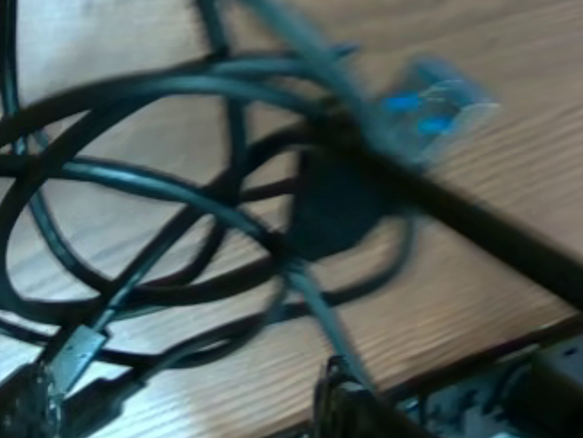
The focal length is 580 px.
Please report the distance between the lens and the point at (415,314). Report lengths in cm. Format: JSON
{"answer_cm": 51.0}
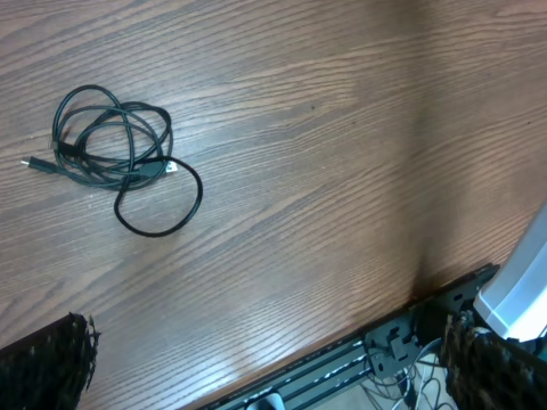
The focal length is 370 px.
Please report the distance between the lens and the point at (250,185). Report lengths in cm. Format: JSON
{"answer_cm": 47.0}
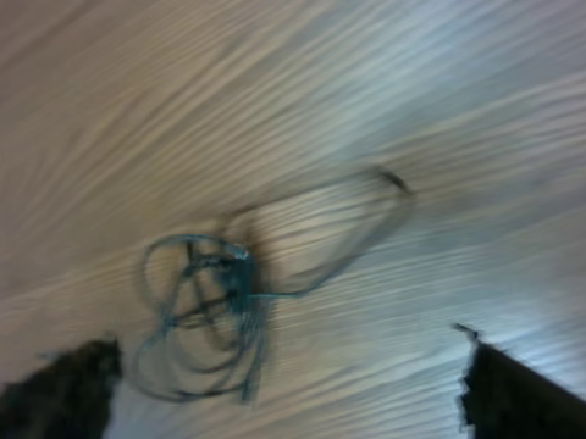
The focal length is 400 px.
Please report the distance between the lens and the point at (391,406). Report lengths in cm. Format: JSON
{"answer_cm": 33.3}
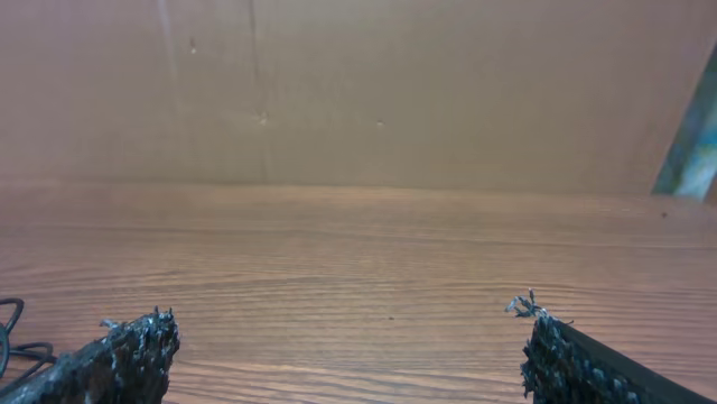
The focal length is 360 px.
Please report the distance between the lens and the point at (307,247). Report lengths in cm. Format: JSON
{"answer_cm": 46.0}
